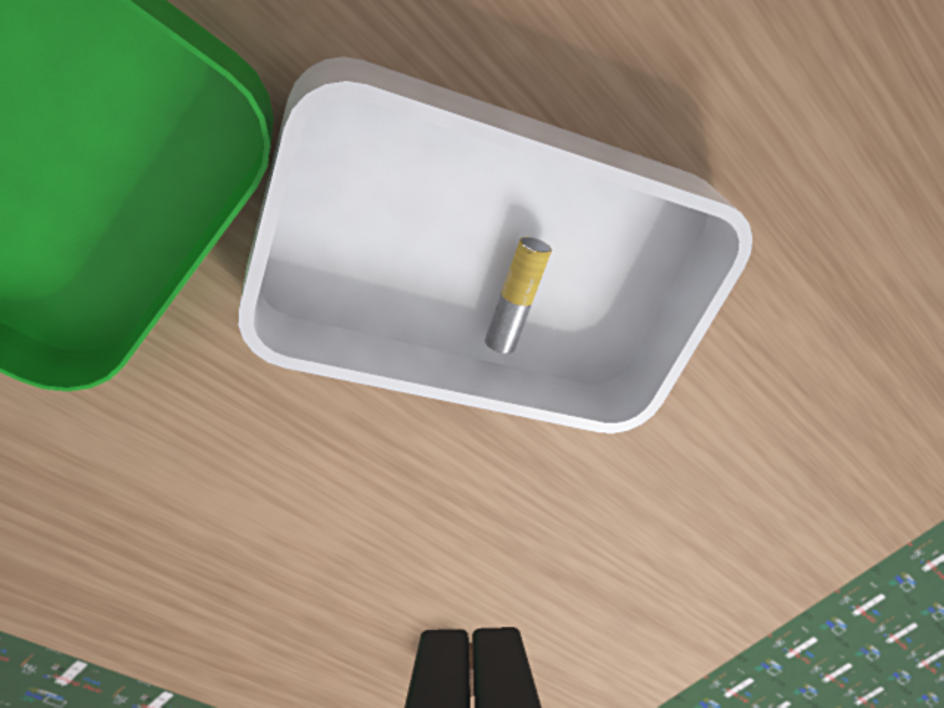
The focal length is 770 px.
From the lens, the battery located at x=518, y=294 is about 16.4 inches away.
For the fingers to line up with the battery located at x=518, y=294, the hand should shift 1.2 inches right.
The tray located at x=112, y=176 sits 12.0 inches from the gripper's fingertips.
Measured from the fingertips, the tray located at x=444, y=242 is 11.1 inches away.
